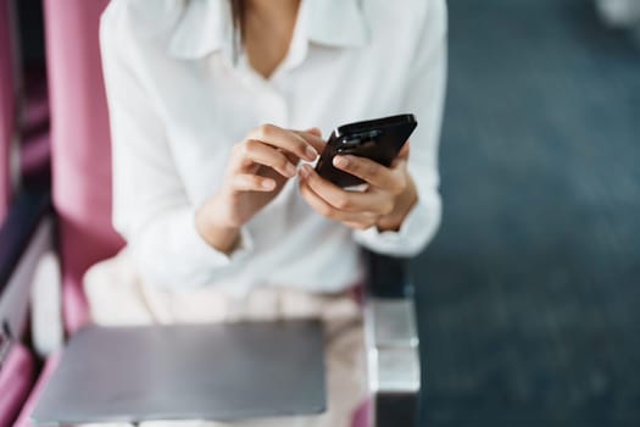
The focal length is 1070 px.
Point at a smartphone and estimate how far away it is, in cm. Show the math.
Position in the image: (365, 145)
Endpoints: (316, 171), (415, 118)
Size in the image = sqrt((415 - 316)^2 + (171 - 118)^2) = 112 px
True size: about 12.5 cm
Depth = focal length * true size / size in the image = 1070 * 12.5 / 112 = 119.4 cm
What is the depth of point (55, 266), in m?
1.660
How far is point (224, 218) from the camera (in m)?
1.363
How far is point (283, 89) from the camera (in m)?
1.406
